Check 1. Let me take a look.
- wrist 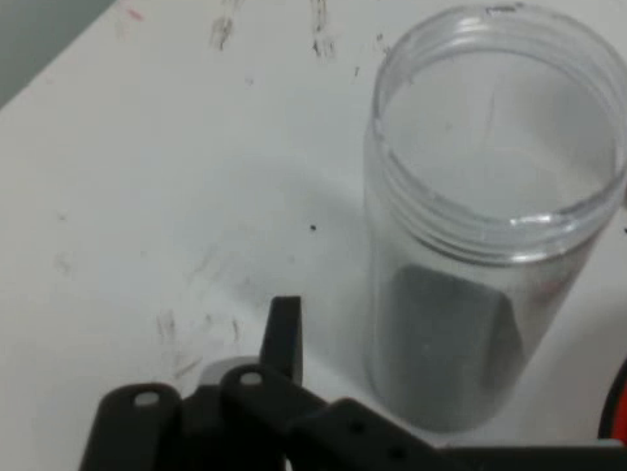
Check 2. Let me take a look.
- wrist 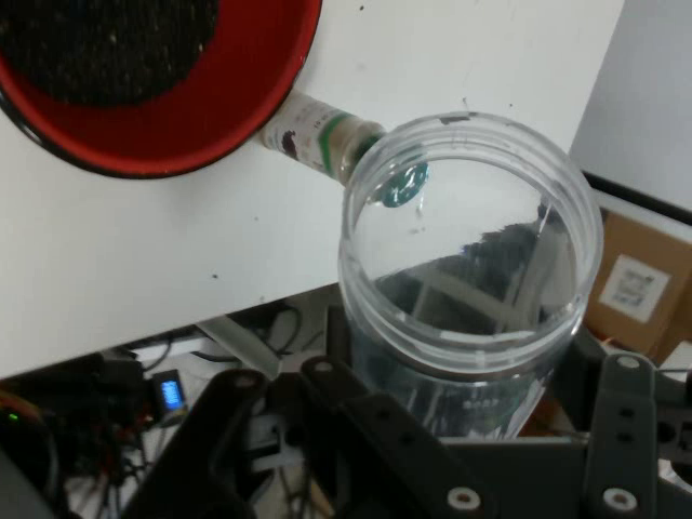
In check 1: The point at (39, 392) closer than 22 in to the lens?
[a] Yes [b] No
a
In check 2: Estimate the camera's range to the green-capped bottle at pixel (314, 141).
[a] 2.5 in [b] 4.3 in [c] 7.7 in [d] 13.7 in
d
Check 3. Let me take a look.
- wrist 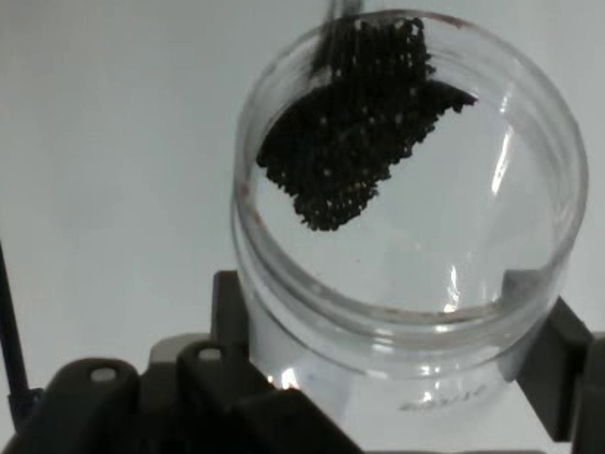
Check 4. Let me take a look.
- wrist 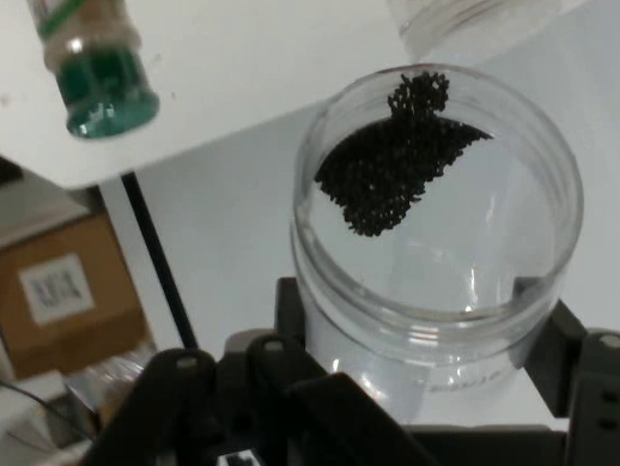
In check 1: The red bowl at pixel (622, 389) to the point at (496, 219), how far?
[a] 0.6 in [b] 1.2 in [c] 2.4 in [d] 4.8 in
d
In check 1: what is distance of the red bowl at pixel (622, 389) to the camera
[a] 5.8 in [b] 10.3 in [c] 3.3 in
b
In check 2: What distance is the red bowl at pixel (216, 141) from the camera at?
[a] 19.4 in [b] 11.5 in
b
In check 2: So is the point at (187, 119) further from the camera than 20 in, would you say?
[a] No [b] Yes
a
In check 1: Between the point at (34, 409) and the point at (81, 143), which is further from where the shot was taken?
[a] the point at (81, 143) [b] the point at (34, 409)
a
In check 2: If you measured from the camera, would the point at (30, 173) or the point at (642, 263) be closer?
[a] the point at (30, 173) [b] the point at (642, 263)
a
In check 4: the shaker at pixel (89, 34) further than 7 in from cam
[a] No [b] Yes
b
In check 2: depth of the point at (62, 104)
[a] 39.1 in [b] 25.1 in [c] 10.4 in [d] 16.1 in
c
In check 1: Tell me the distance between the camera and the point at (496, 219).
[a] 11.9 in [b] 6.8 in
b
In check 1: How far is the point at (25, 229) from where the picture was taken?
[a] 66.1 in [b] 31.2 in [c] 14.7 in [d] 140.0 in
c
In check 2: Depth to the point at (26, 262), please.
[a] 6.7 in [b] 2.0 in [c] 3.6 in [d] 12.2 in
d
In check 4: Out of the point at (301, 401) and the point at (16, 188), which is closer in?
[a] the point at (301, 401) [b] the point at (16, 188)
a
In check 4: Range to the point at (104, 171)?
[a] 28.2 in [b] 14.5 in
a
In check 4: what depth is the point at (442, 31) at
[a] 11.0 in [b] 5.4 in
a
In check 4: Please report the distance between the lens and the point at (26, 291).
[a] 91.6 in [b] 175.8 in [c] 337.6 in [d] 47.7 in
d
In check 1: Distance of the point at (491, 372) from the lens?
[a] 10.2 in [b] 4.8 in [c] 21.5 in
a
